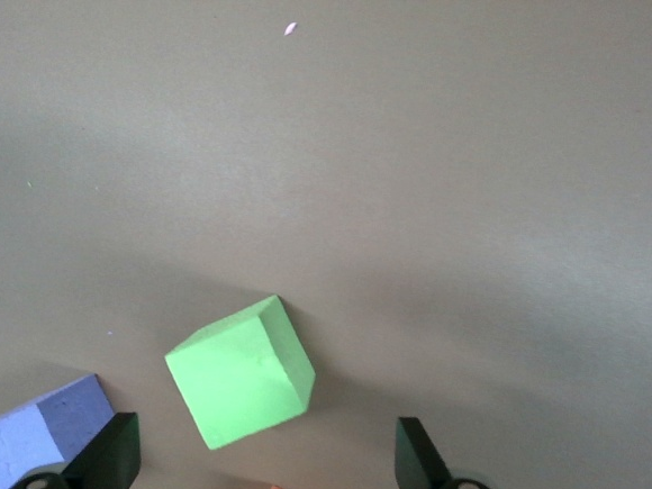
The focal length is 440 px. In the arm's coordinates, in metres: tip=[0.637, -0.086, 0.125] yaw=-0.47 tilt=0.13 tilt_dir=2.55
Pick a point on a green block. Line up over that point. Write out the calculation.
Green block: at (242, 371)
Going straight down, the gripper lands at: (294, 377)
Offset right in the picture ≈ -0.028 m
Offset up in the picture ≈ 0.005 m
Picture right, in the arm's axes = (cos(yaw), sin(yaw)) = (cos(-0.47), sin(-0.47)) = (0.892, -0.453)
Picture up, in the arm's axes = (-sin(yaw), cos(yaw)) = (0.453, 0.892)
Move = offset right × picture right + offset up × picture up = -0.028 × (0.892, -0.453) + 0.005 × (0.453, 0.892) = (-0.023, 0.017) m
New position = tip + move = (0.637, -0.086) + (-0.023, 0.017) = (0.614, -0.069) m
Length of the move = √((-0.023)² + 0.017²) = 0.029 m
Already lined up (within 0.02 m)? 0.029 ≥ 0.02, so no
